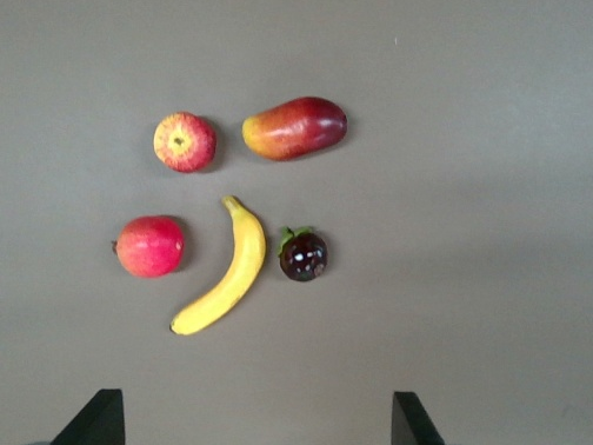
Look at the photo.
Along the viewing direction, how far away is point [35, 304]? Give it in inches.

24.1 inches

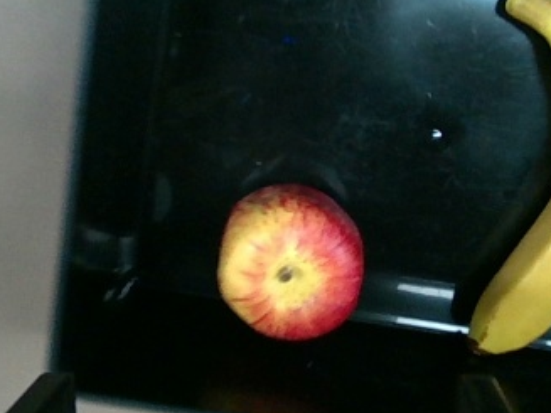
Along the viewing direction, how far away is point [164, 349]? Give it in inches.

12.7 inches

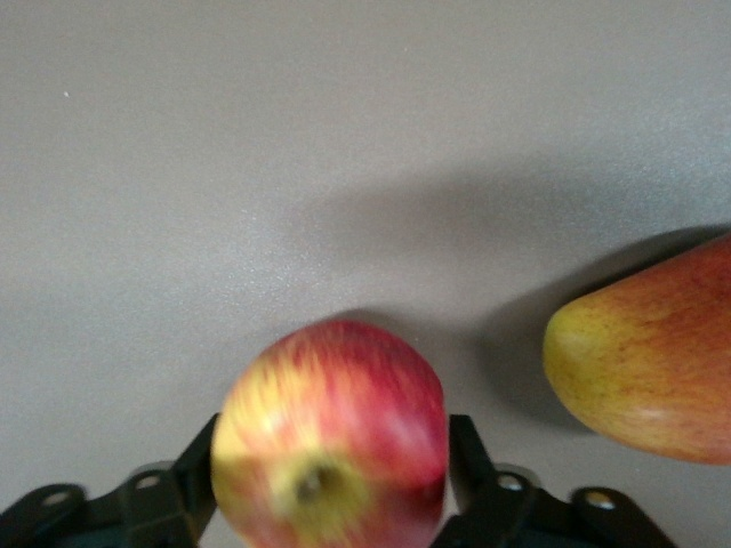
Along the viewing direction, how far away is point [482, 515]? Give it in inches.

3.7 inches

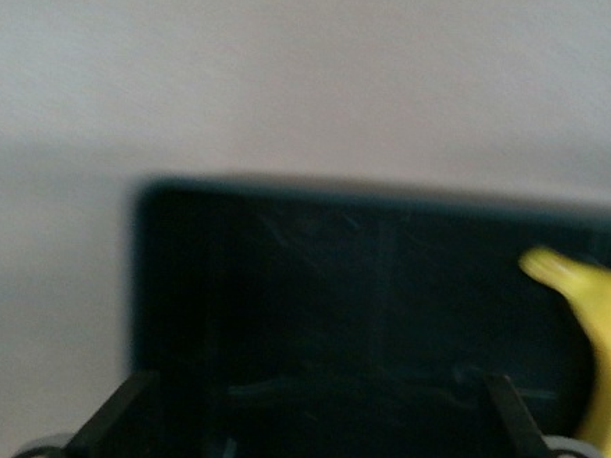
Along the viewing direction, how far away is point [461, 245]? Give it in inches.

11.6 inches

